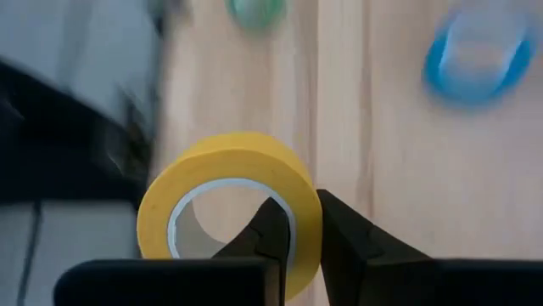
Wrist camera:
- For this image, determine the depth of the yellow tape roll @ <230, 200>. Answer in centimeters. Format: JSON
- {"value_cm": 25.6}
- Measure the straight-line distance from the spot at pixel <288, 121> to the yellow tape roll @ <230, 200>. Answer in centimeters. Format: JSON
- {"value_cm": 9.1}
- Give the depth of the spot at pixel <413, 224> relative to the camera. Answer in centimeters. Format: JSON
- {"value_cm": 20.0}
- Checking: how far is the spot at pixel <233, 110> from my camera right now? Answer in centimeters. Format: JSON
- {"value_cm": 26.8}
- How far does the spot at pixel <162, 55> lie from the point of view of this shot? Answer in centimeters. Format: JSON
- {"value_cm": 31.3}
